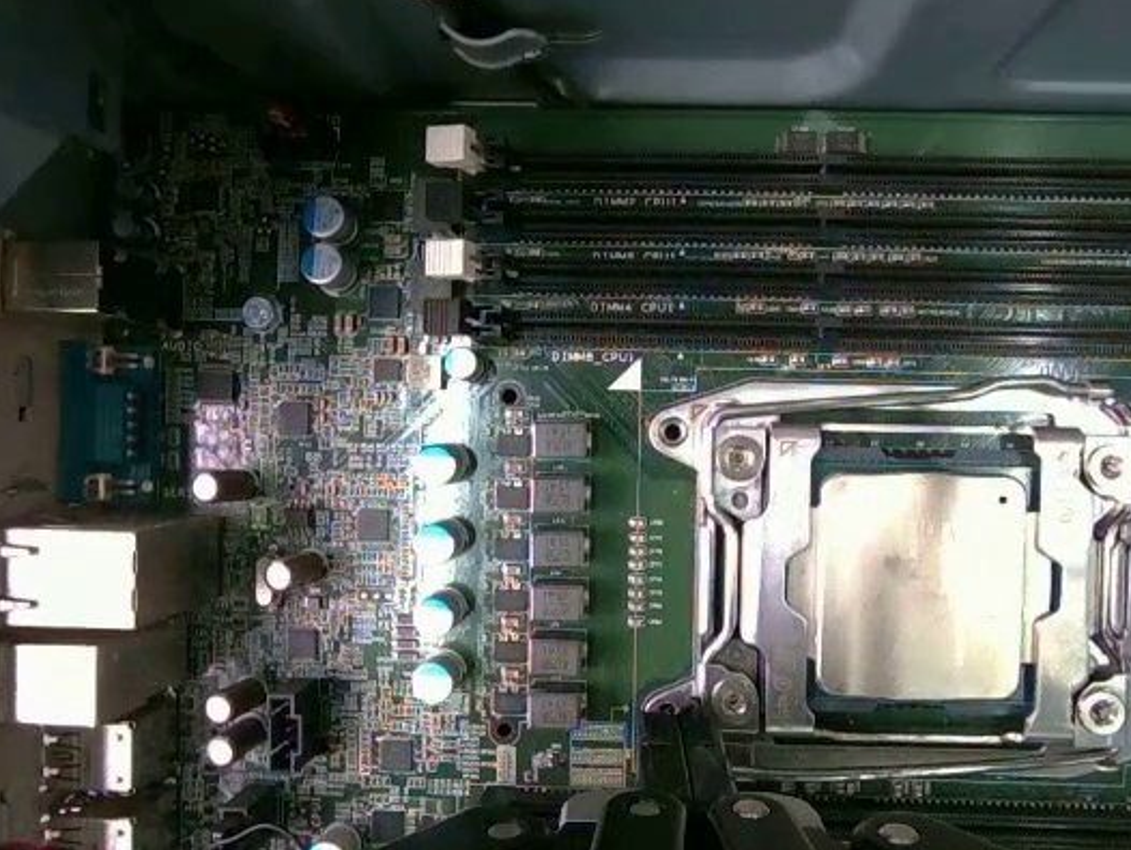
How far does the green circuit board lie from the point of view of this shot? Give it in millimeters. Digits only.
167
What's the depth to the cpu? Give it in millimeters. Digits only.
157
If you stretched a string from the green circuit board at (596, 407) straight to the cpu at (921, 575), how long would it be? Give it in millimeters. Digits only.
69
Find the true width of the cpu. Give it in millimeters. Digits only.
39
Give me the range from the camera to the thin locking lever. Give it in millimeters. Digits only.
162
